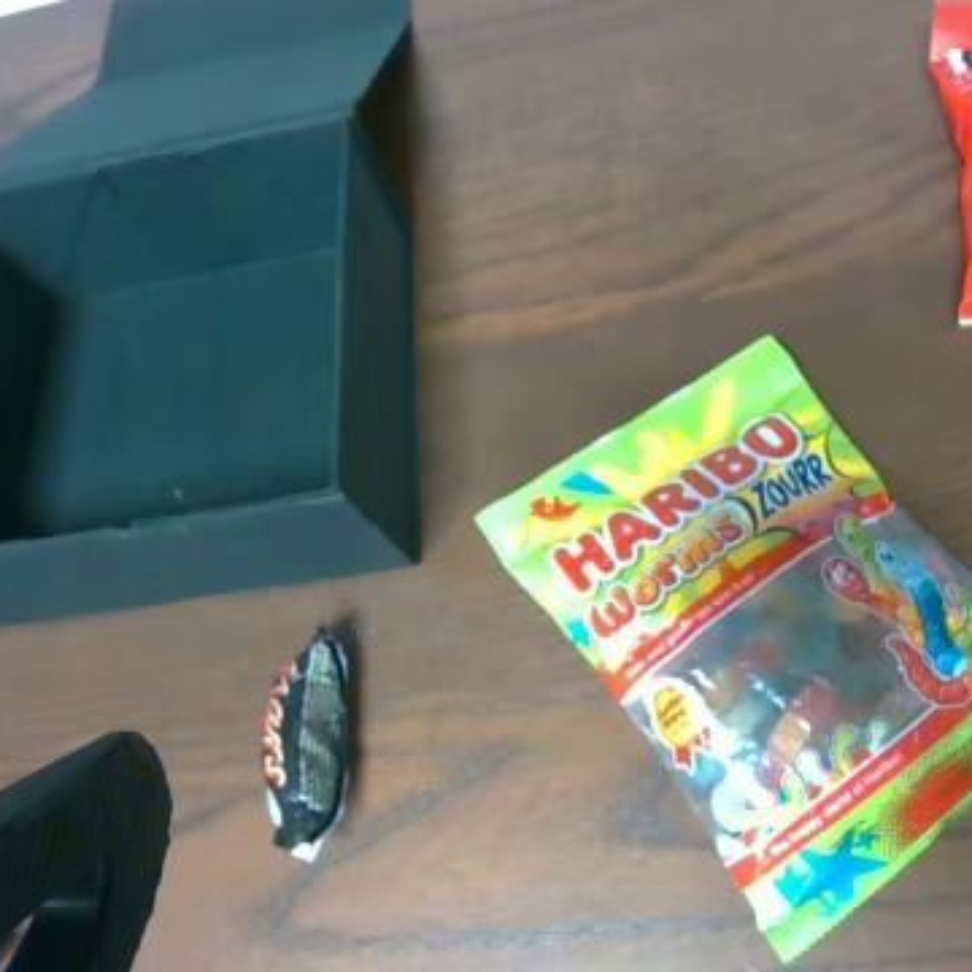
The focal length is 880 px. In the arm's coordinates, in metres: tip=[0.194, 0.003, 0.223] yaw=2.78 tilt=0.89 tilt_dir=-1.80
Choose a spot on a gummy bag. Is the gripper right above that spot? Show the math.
Gummy bag: pixel (838, 687)
Going straight down, the gripper lands at: (696, 873)
Offset right in the picture ≈ 0.051 m
Offset up in the picture ≈ 0.057 m
Picture right, in the arm's axes = (cos(yaw), sin(yaw)) = (cos(2.78), sin(2.78)) = (-0.935, 0.354)
Picture up, in the arm's axes = (-sin(yaw), cos(yaw)) = (-0.354, -0.935)
Move = offset right × picture right + offset up × picture up = 0.051 × (-0.935, 0.354) + 0.057 × (-0.354, -0.935) = (-0.068, -0.035) m
Target = tip + move = (0.194, 0.003) + (-0.068, -0.035) = (0.126, -0.032) m
Length of the move = √((-0.068)² + (-0.035)²) = 0.076 m
Lined up (within 0.02 m)? 0.076 ≥ 0.02, so no
